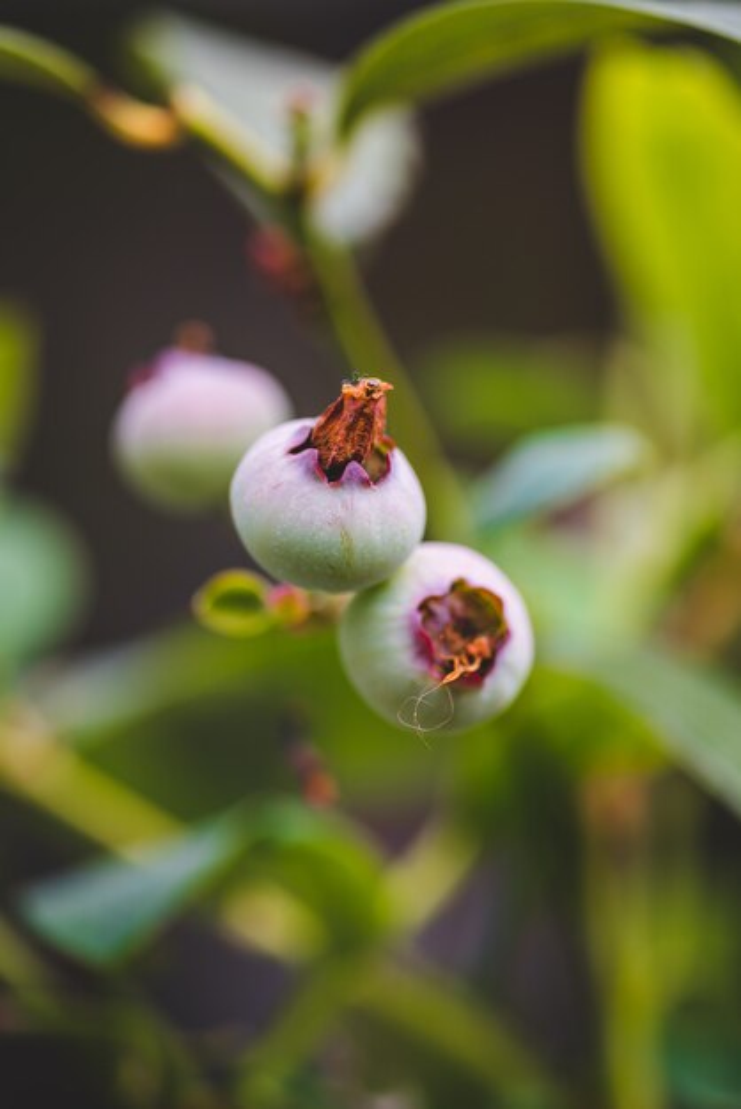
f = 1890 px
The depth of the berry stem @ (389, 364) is 0.149 meters.
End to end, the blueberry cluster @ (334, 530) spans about 0.029 meters.
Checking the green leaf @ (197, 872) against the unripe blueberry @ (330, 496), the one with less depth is the unripe blueberry.
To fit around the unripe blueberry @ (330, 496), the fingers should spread 0.013 meters.
